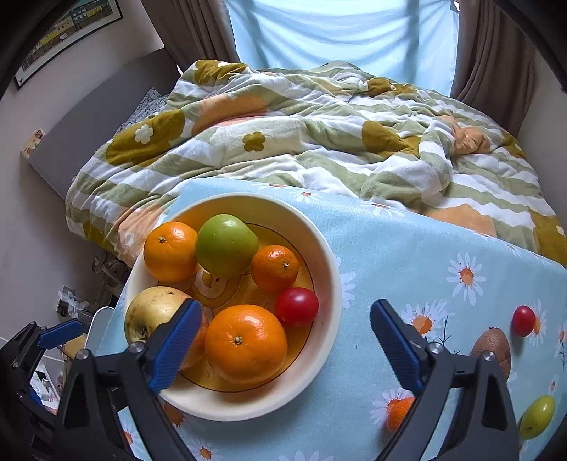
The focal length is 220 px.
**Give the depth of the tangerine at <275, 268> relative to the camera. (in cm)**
Around 15.8 cm.

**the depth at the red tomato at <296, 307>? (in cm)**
Around 14.4 cm.

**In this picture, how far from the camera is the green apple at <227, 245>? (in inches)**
Around 6.3 in.

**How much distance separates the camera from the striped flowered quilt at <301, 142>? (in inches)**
Around 21.2 in.

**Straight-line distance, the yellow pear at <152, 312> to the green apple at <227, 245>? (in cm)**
Around 7.5 cm.

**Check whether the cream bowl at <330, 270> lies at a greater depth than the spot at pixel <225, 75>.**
No.

